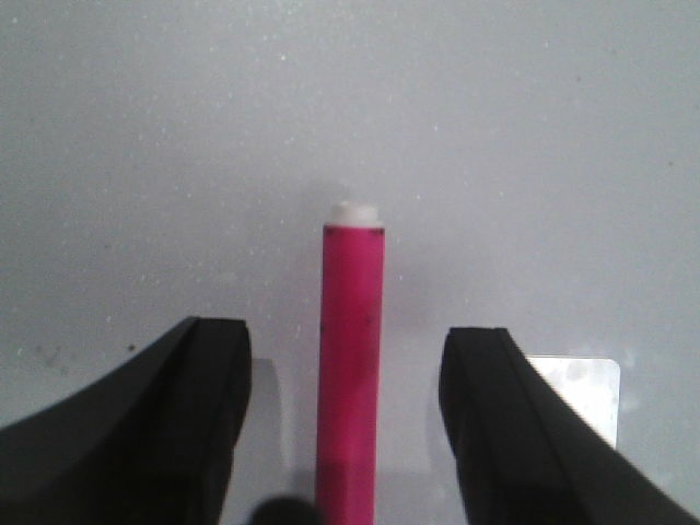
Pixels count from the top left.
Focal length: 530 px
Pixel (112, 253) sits 5.8 inches from the camera.
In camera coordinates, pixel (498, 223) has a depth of 5.9 inches.
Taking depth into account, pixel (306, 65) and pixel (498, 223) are 2.7 inches apart.
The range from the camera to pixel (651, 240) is 5.9 inches.
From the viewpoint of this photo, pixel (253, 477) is 5.9 inches away.
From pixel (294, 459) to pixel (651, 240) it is 4.6 inches.
